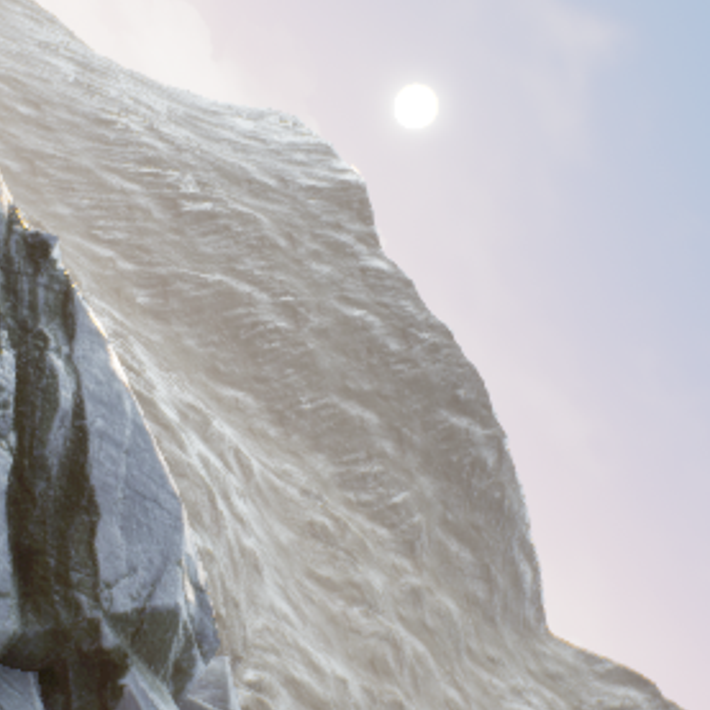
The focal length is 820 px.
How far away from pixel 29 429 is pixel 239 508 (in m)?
40.3

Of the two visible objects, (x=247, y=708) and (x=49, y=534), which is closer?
(x=49, y=534)

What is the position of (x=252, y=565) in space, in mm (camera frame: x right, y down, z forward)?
(-6827, 13003, 51360)

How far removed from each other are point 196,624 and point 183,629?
3.16 feet

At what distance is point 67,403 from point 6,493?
2.36m

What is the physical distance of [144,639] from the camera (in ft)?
58.7

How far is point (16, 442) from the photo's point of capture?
1614 cm

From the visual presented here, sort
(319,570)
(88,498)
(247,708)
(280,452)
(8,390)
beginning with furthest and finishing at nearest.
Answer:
(280,452)
(319,570)
(247,708)
(88,498)
(8,390)

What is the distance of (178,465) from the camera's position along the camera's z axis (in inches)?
1716

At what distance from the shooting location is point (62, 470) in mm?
16824

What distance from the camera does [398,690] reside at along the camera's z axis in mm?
61297

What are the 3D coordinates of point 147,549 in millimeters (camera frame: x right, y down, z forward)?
(-4761, 4312, 18022)

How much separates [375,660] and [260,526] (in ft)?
41.8

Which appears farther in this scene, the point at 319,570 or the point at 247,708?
the point at 319,570

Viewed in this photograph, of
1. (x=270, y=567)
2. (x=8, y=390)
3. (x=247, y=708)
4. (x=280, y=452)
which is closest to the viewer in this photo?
(x=8, y=390)

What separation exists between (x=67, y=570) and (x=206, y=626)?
5.98 metres

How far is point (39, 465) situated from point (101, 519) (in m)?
1.74

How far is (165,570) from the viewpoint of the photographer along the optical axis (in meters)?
18.4

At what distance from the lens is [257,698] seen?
38.5 meters

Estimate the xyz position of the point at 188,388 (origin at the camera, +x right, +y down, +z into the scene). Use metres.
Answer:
(-15.78, 2.92, 73.86)

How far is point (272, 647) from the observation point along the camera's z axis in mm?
45473

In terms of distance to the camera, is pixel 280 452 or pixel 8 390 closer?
pixel 8 390

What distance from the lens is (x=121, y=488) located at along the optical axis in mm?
17868
